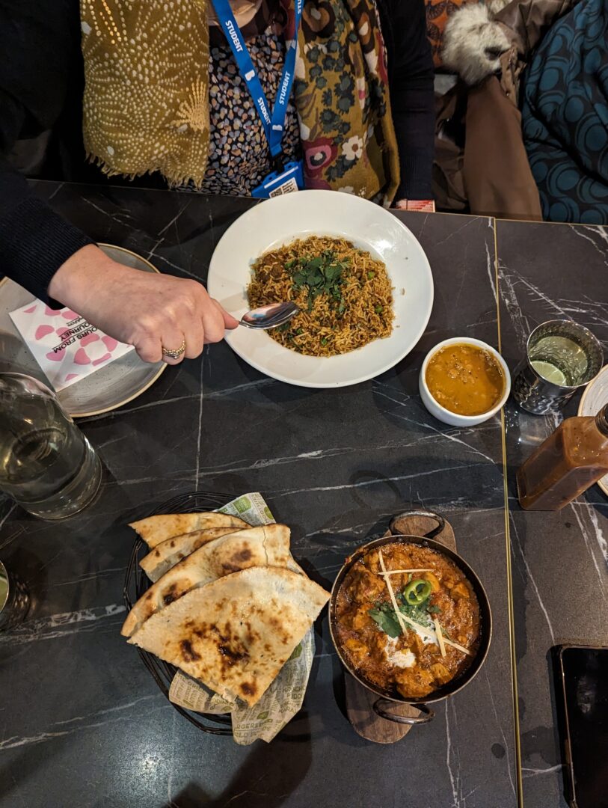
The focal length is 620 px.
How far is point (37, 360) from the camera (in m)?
0.70
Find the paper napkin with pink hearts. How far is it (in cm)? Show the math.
Location: (64, 343)
Edges: (10, 313), (107, 363)
Size in pixels = sqrt((107 - 10)^2 + (363 - 313)^2) = 109 px
Physical size: about 12.4 cm
Depth = focal length * physical size / size in pixels = 620 * 12.4 / 109 = 70.5 cm
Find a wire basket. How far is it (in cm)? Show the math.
Location: (144, 583)
Edges: (169, 501), (179, 712)
Size in pixels = sqrt((179 - 169)^2 + (712 - 501)^2) = 211 px
Physical size: about 21.6 cm
Depth = focal length * physical size / size in pixels = 620 * 21.6 / 211 = 63.5 cm
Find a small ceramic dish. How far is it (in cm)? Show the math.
Location: (448, 413)
Edges: (435, 417), (494, 349)
Size in pixels = sqrt((494 - 435)^2 + (417 - 349)^2) = 90 px
Physical size: about 10.0 cm
Depth = focal length * physical size / size in pixels = 620 * 10.0 / 90 = 68.9 cm
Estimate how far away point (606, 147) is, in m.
0.99
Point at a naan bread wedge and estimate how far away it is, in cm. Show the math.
Location: (235, 629)
Edges: (130, 643), (328, 597)
Size in pixels = sqrt((328 - 130)^2 + (643 - 597)^2) = 203 px
Physical size: about 19.2 cm
Depth = focal length * physical size / size in pixels = 620 * 19.2 / 203 = 58.6 cm
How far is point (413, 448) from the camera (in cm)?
71.1
